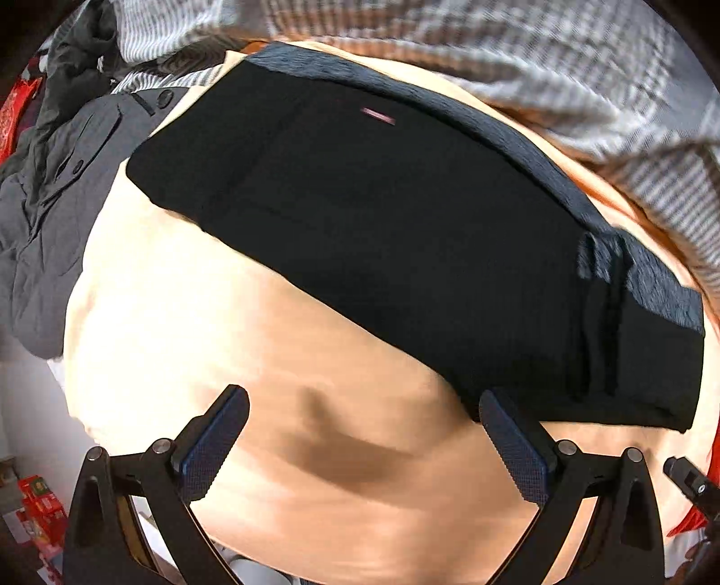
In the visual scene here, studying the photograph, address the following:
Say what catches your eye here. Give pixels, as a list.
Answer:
- grey patterned strip (653, 279)
- peach sheet (225, 350)
- striped grey-white duvet (540, 67)
- black pants (405, 234)
- dark grey jacket (48, 202)

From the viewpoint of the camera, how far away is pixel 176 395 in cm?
16.3

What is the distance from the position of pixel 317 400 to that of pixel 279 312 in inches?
2.41

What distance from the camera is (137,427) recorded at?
156 millimetres

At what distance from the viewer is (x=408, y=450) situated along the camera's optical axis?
0.168 m

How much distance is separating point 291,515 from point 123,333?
0.648 ft

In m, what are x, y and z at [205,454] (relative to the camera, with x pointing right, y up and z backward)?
(-0.049, -0.048, -0.068)

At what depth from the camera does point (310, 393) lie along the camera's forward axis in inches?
6.69

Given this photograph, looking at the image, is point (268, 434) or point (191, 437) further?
point (268, 434)

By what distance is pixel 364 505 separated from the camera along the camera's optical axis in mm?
162

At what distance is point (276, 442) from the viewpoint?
164 millimetres

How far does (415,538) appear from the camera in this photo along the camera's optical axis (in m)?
0.158

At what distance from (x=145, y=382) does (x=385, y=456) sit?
0.629 feet

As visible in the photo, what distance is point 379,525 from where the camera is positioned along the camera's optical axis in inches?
6.30

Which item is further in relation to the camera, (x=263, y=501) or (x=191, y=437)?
(x=263, y=501)

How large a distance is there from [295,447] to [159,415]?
112 mm

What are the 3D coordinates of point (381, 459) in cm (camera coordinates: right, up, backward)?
(1.3, -10.6, -16.7)
